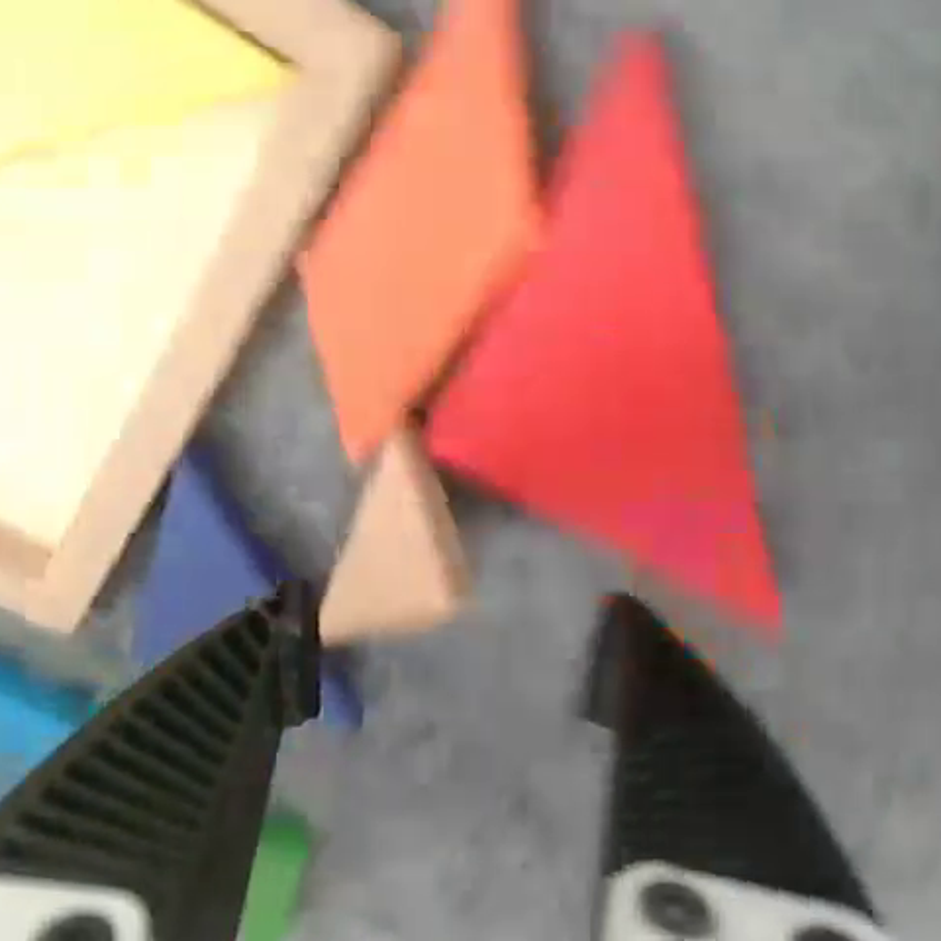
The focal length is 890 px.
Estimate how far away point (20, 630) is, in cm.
18.4
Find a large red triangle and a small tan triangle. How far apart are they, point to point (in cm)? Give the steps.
Large red triangle: pixel (616, 393), depth ≈ 14.1 cm
Small tan triangle: pixel (395, 551), depth ≈ 15.5 cm
Gap in the image plane ≈ 4.4 cm
Depth gap = 15.5 - 14.1 = 1.4 cm
Distance = √(gap in the image plane² + depth gap²) = √(4.4² + 1.4²) = 4.6 cm
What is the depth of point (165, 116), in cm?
12.7
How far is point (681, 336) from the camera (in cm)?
13.5
